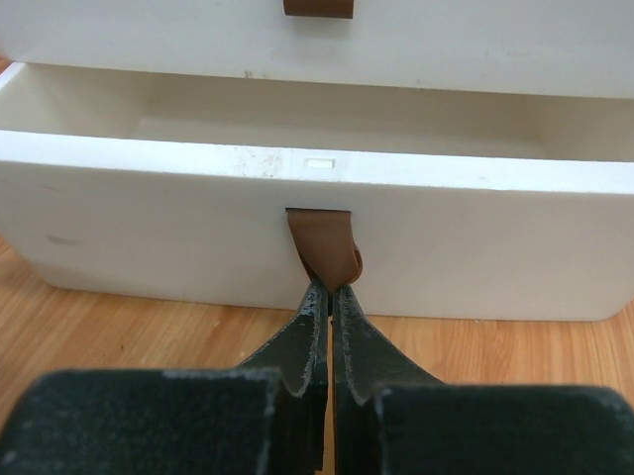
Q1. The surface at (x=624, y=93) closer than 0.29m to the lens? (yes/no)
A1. yes

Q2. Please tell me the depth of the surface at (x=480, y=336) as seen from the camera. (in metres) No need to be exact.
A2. 0.17

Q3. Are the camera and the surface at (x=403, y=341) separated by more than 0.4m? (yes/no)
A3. no

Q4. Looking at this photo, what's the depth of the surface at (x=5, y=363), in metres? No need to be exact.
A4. 0.17

